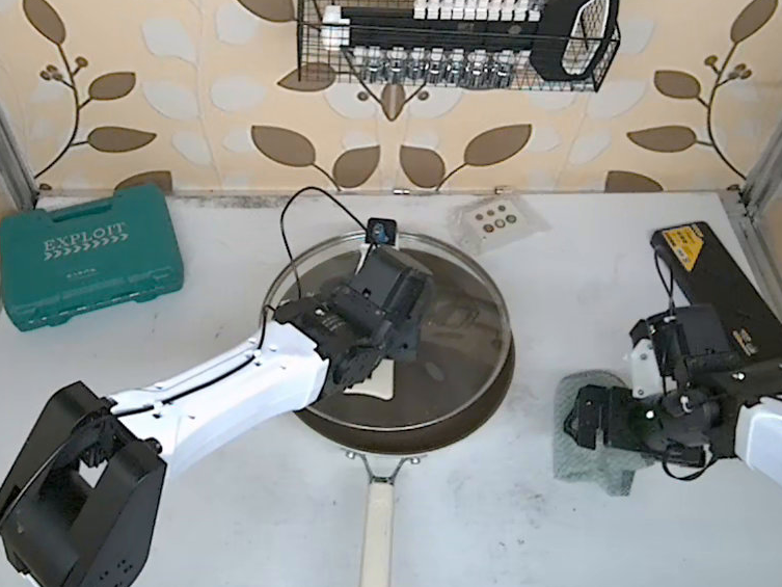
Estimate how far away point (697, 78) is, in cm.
109.8
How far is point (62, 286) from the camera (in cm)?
105.7
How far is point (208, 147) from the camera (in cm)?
118.8
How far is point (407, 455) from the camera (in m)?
0.867
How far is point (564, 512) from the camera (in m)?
0.905
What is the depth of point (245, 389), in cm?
55.7
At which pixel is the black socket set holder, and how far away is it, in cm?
(567, 29), 85.1 cm
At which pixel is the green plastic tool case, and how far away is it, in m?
(69, 258), 1.085 m
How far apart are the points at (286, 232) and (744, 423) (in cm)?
42.0
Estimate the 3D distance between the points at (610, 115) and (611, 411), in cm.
52.5
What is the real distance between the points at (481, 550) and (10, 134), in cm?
90.1
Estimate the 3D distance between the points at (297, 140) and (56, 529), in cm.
79.4
